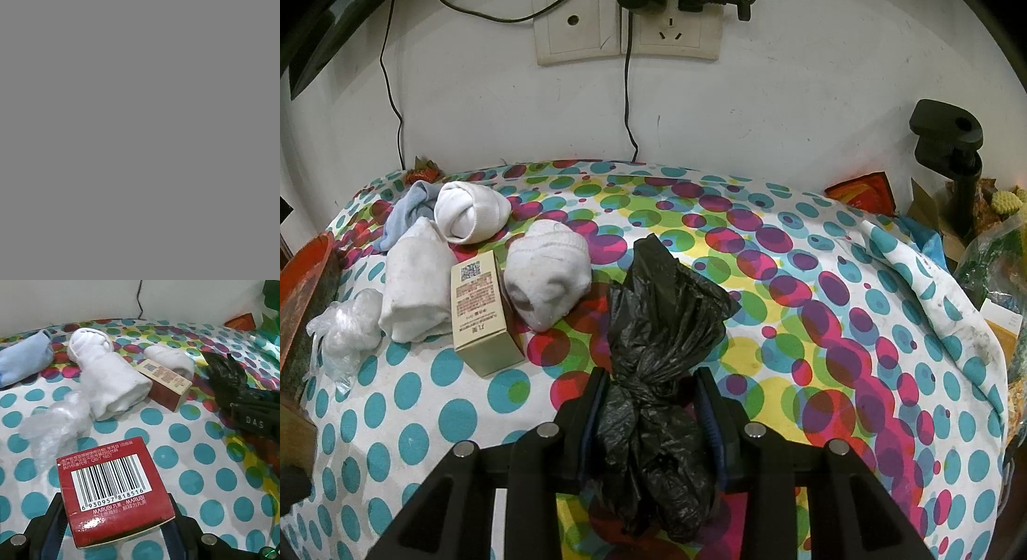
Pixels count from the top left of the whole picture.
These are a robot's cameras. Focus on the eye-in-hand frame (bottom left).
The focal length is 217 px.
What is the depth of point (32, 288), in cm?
27.4
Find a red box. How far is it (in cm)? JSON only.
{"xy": [111, 481], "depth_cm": 9.3}
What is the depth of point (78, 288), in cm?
29.6
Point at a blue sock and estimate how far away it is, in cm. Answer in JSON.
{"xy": [20, 362], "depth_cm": 23.5}
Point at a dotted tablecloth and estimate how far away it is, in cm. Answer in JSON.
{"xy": [206, 485], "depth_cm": 18.3}
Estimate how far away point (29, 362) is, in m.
0.236
